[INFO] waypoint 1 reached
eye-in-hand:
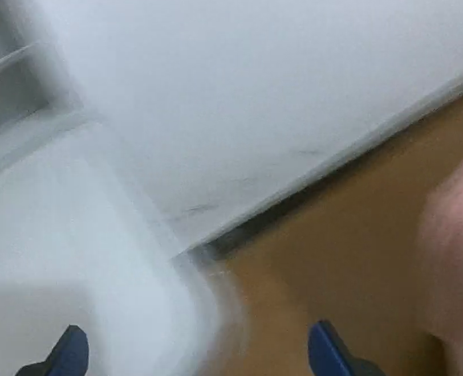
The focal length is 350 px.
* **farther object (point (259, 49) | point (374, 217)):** Point (374, 217)
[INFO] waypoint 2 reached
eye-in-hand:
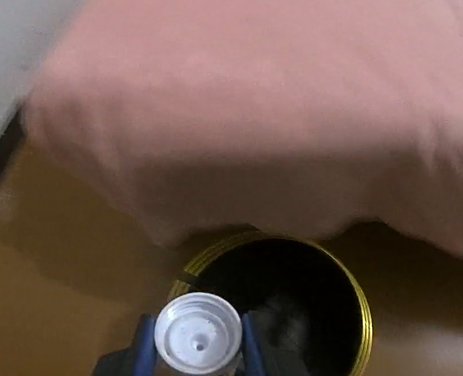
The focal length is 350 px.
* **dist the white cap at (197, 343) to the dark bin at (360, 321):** 13.2 in
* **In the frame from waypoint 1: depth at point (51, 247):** 9.1 in
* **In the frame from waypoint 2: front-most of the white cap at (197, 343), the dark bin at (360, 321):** The white cap
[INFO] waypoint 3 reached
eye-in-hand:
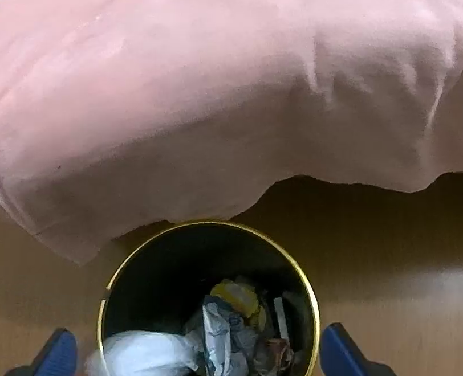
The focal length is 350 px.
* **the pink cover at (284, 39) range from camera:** 9.5 in
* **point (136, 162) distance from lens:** 11.9 in
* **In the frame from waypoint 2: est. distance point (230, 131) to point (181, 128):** 2.1 in
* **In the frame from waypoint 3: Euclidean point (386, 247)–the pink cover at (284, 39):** 18.7 in
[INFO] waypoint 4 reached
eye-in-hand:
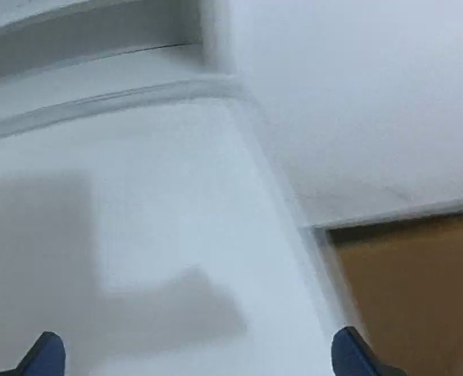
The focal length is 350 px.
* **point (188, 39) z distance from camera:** 20.7 in
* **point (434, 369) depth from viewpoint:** 29.1 in
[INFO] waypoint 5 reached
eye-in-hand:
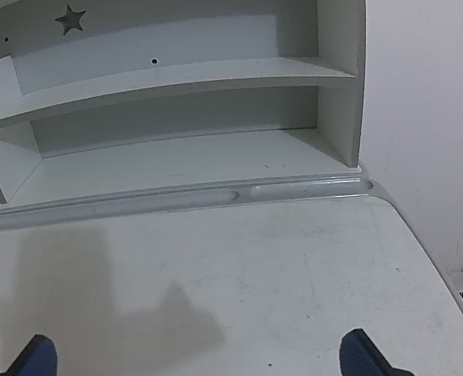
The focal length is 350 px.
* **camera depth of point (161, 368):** 8.4 in
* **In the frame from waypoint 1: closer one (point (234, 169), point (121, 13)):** Point (121, 13)
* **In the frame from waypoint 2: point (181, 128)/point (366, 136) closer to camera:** Point (366, 136)
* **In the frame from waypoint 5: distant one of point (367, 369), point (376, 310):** Point (376, 310)
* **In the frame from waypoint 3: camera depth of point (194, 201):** 14.8 in
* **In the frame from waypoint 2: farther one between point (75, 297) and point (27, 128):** Point (75, 297)
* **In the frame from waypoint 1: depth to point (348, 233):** 40.8 in
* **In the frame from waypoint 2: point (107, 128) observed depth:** 15.7 in
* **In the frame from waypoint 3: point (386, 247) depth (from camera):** 23.2 in
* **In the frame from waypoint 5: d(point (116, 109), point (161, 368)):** 16.6 in
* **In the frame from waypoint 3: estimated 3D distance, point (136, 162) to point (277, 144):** 5.0 in
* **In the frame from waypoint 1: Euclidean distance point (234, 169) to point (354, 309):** 19.3 in
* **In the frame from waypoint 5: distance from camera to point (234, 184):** 16.5 in
